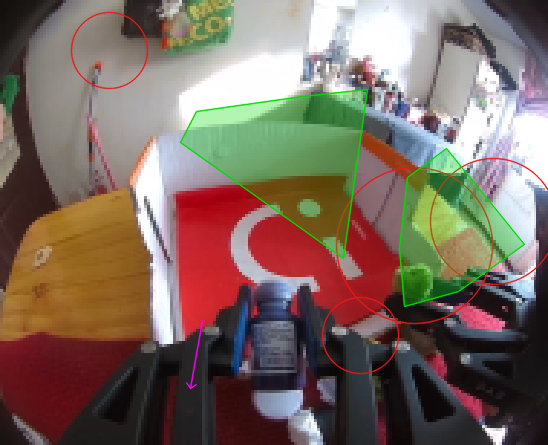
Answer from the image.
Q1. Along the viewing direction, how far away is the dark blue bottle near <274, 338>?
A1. 89 millimeters

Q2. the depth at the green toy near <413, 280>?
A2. 108 millimeters

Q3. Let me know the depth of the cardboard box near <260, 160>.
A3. 260 millimeters

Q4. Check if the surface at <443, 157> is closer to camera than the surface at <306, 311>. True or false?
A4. false

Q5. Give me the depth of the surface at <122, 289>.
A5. 183 millimeters

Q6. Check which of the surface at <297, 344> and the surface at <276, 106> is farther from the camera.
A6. the surface at <276, 106>

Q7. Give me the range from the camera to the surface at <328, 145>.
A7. 270 millimeters

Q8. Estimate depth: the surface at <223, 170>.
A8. 251 millimeters

